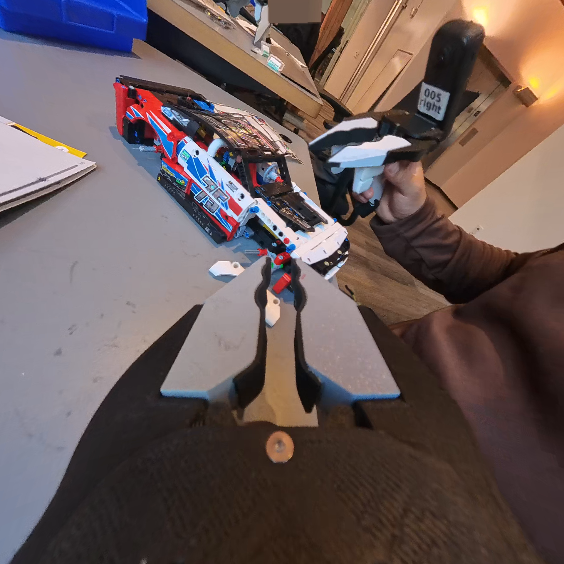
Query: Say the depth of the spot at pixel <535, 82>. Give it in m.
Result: 4.312 m
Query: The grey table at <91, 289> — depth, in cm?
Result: 15.1 cm
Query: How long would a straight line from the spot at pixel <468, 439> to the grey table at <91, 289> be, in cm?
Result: 19.4 cm
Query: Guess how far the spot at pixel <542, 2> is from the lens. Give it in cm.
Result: 374.9 cm
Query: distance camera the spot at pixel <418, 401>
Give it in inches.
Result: 2.4 in
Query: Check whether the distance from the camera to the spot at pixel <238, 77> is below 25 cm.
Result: no
